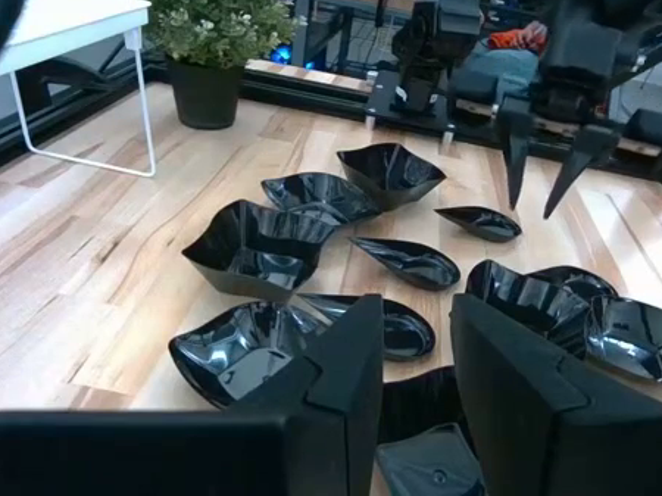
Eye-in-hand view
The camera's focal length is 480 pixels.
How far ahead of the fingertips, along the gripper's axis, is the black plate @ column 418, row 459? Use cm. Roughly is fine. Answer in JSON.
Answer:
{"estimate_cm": 11}
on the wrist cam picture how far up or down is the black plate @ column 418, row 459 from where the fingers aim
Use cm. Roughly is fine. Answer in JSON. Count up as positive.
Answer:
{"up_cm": -15}
